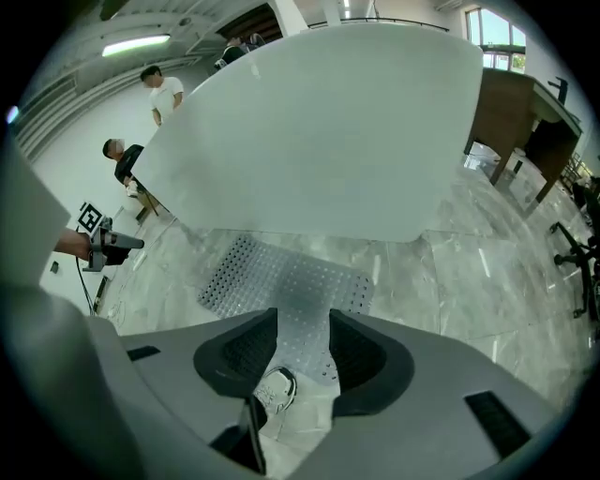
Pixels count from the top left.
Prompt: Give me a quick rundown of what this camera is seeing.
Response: It's a fisheye view of an indoor room with glossy marbled flooring, with a big pale panel filling the upper middle and dark gripper jaws at the bottom. A clear, dotted sheet lies on the floor between them. A couple of people are off to the left, and a brown desk is on the right.

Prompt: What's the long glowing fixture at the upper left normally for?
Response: lighting the room

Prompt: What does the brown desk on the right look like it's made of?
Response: wood, or a wood-look material

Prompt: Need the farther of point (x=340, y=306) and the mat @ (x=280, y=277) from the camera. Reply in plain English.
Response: Checking point (x=340, y=306) against the mat @ (x=280, y=277), the farther from the camera turns out to be the mat @ (x=280, y=277).

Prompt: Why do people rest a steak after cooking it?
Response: Resting lets the juices settle back through the meat so fewer run out when it's cut.

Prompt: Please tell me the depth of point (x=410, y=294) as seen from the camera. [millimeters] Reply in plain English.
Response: Point (x=410, y=294) lies at roughly 360 millimeters from the camera.

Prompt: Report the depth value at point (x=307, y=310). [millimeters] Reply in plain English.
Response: Point (x=307, y=310) lies at roughly 413 millimeters from the camera.

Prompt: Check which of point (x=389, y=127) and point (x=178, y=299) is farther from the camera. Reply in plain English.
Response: Of point (x=389, y=127) and point (x=178, y=299), the more remote from the camera is point (x=178, y=299).

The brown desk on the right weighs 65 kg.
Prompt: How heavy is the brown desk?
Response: 65 kg

